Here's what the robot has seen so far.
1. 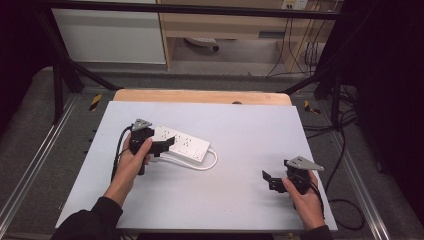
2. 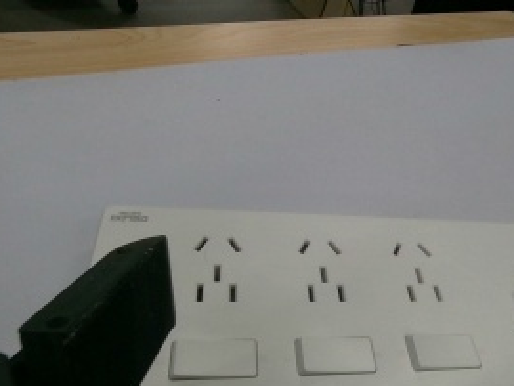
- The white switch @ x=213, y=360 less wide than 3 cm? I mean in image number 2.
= Yes
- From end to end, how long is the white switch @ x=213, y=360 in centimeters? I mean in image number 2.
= 2.9
